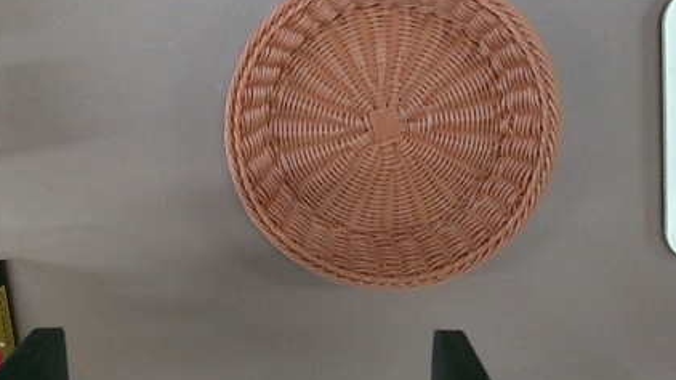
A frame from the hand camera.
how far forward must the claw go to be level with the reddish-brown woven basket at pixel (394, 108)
427 millimetres

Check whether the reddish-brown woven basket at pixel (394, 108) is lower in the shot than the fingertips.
no

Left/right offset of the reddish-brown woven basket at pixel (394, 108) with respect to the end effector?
103 millimetres right

